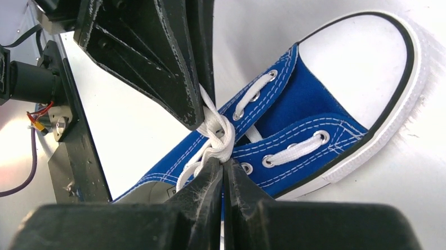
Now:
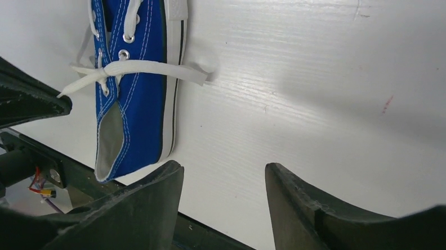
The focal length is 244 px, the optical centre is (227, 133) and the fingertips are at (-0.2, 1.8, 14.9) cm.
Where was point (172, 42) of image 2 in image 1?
[301, 192]
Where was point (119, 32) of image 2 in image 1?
[264, 151]
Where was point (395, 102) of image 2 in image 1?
out of view
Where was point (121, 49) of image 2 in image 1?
[249, 163]
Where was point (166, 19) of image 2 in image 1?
[319, 176]
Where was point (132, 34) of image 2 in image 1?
[276, 164]
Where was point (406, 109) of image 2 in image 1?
out of view
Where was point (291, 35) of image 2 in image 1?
out of view
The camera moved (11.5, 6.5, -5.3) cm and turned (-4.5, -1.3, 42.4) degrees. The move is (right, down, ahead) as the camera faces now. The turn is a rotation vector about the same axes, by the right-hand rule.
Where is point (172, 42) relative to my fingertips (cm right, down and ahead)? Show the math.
Same point in image 1: (301, 192)
Lens distortion: small
Corrected for the turn = (301, 192) rotated by (4.5, 1.3, -42.4) degrees = (320, 107)
Shift in x = 320 − 172 = 148 px
Pixels from centre = 320 − 227 = 93 px
Depth = (focal length × move right − pixels from centre × move ahead) ÷ shift = (244 × 11.5 − 93 × (-5.3)) ÷ 148 = (2806 − (-492.9)) ÷ 148 = 3298.9 ÷ 148 = 22.3 cm
Right of the camera = (x − centre x) × depth ÷ focal length = (172 − 227) × 22.3 ÷ 244 = -5.0 cm
Down from the camera = (y − centre y) × depth ÷ focal length = (42 − 133) × 22.3 ÷ 244 = -8.3 cm
From the fingertips = (right, down, depth) − fingertips = (-5.0, -8.3, 22.3) − (-0.2, 1.8, 14.9) = (-4.8, -10.1, 7.4) cm
Between the fingers? no
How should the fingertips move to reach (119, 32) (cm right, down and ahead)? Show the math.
Same point in image 1: (264, 151)
Lens distortion: small
Corrected for the turn = (264, 151) rotated by (4.5, 1.3, -42.4) degrees = (265, 102)
Shift in x = 265 − 119 = 146 px
Pixels from centre = 265 − 227 = 38 px
Depth = (focal length × move right − pixels from centre × move ahead) ÷ shift = (244 × 11.5 − 38 × (-5.3)) ÷ 146 = (2806 − (-201.4)) ÷ 146 = 3007.4 ÷ 146 = 20.6 cm
Right of the camera = (x − centre x) × depth ÷ focal length = (119 − 227) × 20.6 ÷ 244 = -9.1 cm
Down from the camera = (y − centre y) × depth ÷ focal length = (32 − 133) × 20.6 ÷ 244 = -8.5 cm
From the fingertips = (right, down, depth) − fingertips = (-9.1, -8.5, 20.6) − (-0.2, 1.8, 14.9) = (-8.9, -10.3, 5.7) cm
Between the fingers? no
